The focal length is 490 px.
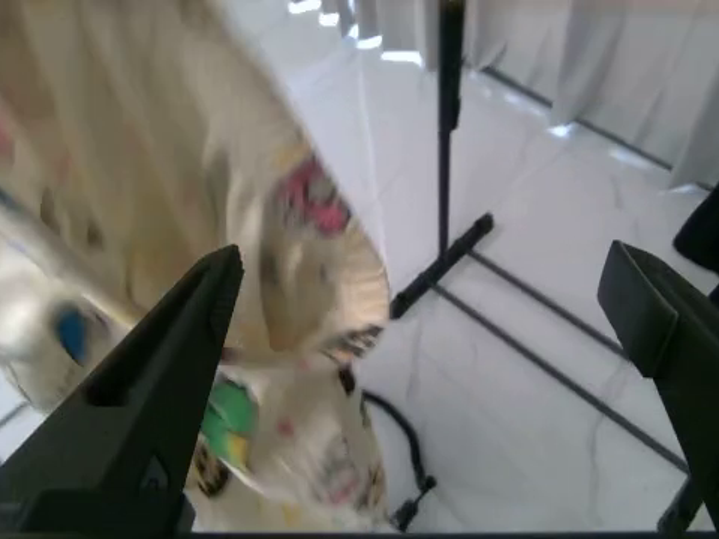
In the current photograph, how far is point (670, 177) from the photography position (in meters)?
1.310

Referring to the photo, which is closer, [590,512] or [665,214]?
[590,512]

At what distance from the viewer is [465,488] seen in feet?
3.164

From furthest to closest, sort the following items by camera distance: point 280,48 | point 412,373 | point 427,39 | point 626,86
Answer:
point 280,48 → point 427,39 → point 626,86 → point 412,373

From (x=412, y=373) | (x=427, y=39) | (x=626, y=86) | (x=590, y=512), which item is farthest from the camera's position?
(x=427, y=39)

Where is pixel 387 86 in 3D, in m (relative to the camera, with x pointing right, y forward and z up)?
(0.102, 1.734, 0.657)

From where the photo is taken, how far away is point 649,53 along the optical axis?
1.230 meters

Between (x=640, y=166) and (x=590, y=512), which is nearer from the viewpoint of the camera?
(x=590, y=512)

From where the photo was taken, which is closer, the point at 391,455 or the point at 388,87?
the point at 391,455

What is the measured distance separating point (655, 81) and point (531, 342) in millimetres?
803

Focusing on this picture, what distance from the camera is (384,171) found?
1500mm

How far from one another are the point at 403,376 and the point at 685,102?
103.1cm

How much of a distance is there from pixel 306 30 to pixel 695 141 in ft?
4.863

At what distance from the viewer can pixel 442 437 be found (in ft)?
3.366

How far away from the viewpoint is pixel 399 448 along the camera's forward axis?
40.35 inches

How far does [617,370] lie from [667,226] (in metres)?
0.466

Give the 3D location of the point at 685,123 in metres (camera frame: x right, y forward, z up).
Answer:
(0.881, 1.250, 0.395)

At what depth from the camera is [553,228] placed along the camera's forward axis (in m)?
1.300

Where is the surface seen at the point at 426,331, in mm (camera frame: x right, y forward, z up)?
(164, 1174, -152)

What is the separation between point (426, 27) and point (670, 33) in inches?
30.06

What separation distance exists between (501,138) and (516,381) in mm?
810

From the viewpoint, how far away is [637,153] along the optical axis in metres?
1.385

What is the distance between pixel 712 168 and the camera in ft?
4.060
